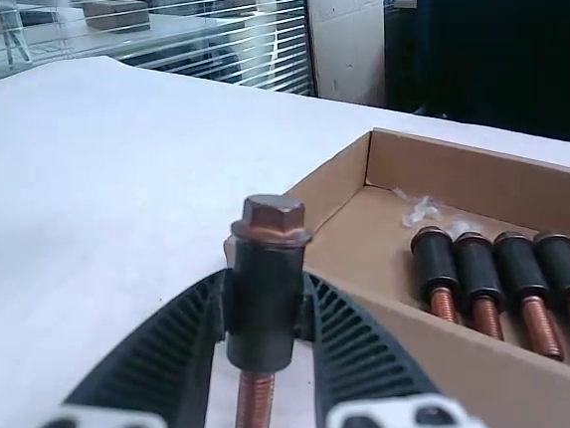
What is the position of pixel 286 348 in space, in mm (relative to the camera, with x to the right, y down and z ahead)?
(1, 37, 122)

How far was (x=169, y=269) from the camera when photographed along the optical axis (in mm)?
241

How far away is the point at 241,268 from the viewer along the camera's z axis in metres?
0.12

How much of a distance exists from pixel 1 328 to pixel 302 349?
0.451ft

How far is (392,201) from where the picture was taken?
293mm

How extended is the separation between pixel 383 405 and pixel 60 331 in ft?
0.57

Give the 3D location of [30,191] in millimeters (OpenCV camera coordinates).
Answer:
(-182, -16, 321)

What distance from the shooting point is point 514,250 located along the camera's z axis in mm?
217

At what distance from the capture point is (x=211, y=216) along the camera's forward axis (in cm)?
29.0

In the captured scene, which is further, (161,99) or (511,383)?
(161,99)

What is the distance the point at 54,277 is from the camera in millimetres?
235

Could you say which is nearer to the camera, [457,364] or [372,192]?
[457,364]

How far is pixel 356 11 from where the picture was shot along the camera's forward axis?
5.005 ft

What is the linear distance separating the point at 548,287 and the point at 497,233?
0.06 metres

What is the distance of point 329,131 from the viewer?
42.9 centimetres

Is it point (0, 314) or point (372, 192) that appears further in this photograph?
point (372, 192)

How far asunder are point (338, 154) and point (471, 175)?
7.9 cm

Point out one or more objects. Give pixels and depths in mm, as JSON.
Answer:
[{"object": "cardboard box", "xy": [474, 358], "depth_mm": 142}, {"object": "sleeved bolt", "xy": [267, 274], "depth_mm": 114}]
